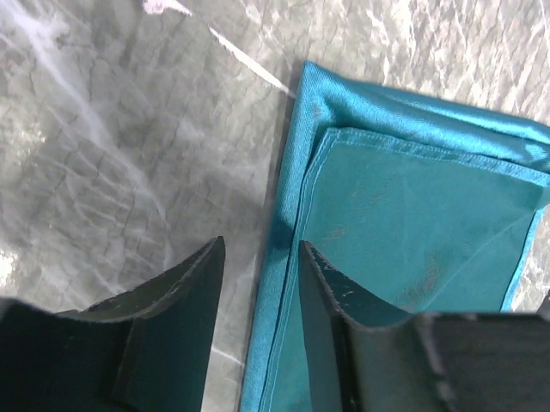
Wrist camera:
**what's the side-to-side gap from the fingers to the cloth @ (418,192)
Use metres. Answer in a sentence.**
The horizontal offset in the image from the tool tip to the cloth @ (418,192) is 0.091m right.

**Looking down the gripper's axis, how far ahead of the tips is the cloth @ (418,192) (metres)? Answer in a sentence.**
The forward distance from the fingertips along the gripper's pointing direction to the cloth @ (418,192) is 0.053m.

